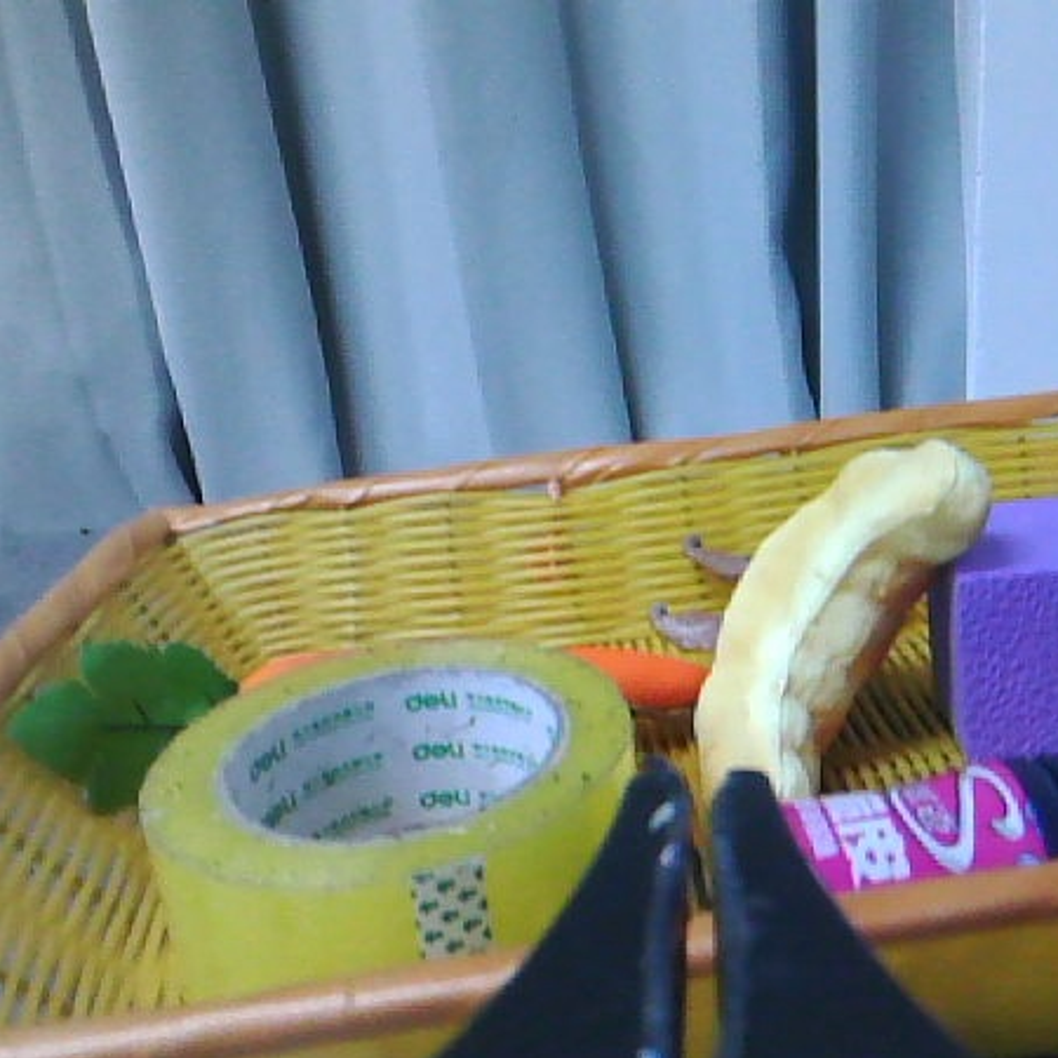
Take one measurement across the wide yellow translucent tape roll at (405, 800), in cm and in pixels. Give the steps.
Actual size ≈ 10.1 cm
Edge pixels: (148, 848), (630, 763)
Size in pixels = √((630 − 148)² + (848 − 763)²) = 489 px
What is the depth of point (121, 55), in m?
0.554
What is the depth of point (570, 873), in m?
0.239
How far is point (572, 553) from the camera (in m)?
0.441
